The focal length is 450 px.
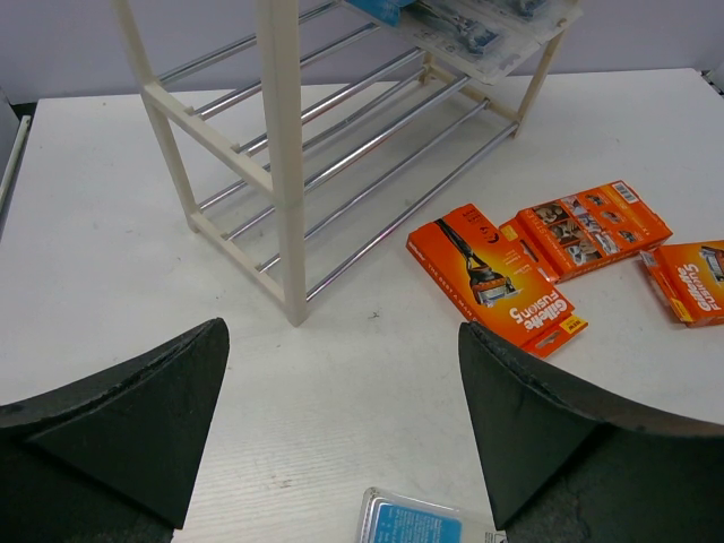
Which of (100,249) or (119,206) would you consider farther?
(119,206)

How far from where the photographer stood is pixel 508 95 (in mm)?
716

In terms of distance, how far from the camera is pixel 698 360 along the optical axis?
48.1 centimetres

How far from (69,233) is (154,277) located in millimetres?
122

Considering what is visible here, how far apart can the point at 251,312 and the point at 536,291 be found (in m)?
0.308

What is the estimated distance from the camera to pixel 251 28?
1.968 feet

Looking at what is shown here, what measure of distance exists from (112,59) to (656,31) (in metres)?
0.848

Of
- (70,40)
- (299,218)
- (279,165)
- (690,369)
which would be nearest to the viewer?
(279,165)

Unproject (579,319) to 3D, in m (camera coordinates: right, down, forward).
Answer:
(0.236, 0.046, 0.474)

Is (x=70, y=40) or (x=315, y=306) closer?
(x=315, y=306)

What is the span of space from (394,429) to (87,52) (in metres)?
0.616

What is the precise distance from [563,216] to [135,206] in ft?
1.717

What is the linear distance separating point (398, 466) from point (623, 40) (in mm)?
773

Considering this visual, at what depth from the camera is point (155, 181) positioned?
55.7cm

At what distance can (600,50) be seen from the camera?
2.430ft

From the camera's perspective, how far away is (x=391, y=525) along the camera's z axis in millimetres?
354

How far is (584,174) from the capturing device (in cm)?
62.8

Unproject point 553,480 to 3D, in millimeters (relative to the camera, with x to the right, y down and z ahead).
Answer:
(35, 36, 79)

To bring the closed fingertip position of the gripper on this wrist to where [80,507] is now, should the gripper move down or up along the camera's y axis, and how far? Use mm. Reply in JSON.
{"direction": "down", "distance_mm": 20}

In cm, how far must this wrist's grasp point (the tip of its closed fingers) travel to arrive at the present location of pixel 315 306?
33.5

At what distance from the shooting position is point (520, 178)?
615 mm

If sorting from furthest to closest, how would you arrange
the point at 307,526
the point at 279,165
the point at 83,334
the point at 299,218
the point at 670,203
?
the point at 670,203, the point at 83,334, the point at 307,526, the point at 299,218, the point at 279,165

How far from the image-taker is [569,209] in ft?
1.818

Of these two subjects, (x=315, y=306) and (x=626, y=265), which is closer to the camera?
(x=315, y=306)

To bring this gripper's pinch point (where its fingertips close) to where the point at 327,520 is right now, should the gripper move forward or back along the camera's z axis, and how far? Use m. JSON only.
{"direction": "forward", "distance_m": 0.222}

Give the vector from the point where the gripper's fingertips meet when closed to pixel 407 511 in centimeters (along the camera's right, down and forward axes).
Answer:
(4.4, 17.4, 21.0)

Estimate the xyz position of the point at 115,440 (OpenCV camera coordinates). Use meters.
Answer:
(-0.044, 0.030, 0.080)
